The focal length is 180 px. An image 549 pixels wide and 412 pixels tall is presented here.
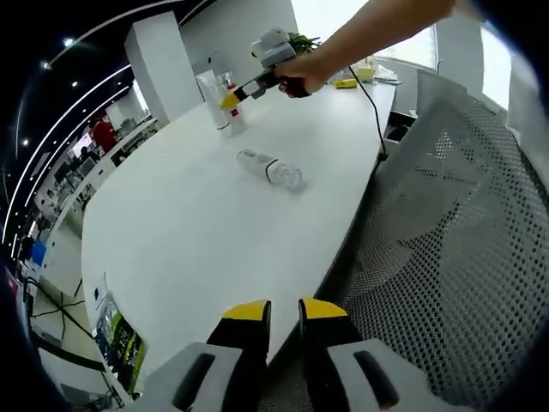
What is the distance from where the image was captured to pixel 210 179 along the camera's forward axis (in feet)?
1.01

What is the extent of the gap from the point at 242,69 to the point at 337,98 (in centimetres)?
272.8

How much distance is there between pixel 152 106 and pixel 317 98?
2.95 meters

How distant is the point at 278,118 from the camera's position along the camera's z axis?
1.432 feet

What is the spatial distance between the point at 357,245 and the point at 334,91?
659mm

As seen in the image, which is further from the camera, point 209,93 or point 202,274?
point 209,93

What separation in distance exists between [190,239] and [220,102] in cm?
32.0

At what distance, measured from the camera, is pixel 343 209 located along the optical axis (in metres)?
0.21

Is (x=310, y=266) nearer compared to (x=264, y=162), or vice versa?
(x=310, y=266)

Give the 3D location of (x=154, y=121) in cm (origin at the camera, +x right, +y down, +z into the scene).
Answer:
(-168.9, -126.0, 170.4)

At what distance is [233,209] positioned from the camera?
248mm

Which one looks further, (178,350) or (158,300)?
(158,300)

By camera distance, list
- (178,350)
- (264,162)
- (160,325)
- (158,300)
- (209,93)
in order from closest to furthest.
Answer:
(178,350) → (160,325) → (158,300) → (264,162) → (209,93)

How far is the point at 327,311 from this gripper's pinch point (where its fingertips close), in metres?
0.05

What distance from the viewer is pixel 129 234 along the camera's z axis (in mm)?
269

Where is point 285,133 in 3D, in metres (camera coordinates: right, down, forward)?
(0.006, -0.182, 0.367)

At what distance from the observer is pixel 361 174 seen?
0.794 feet

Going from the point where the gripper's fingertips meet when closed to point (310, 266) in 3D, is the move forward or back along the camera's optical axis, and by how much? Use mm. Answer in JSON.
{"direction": "forward", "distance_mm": 50}

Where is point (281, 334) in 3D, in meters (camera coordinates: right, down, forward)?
(-0.001, 0.104, 0.137)

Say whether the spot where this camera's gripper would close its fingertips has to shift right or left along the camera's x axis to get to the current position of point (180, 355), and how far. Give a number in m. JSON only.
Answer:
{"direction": "left", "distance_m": 0.038}

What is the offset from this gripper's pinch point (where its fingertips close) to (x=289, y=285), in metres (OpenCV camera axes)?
(0.009, 0.016, 0.042)

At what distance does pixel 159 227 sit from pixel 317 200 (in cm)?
26.1

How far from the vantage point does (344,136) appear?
31.9 centimetres

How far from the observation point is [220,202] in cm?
26.3

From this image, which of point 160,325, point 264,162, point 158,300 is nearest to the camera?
point 160,325

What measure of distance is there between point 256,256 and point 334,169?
17.0 centimetres

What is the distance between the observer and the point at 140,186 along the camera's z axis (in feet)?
1.27
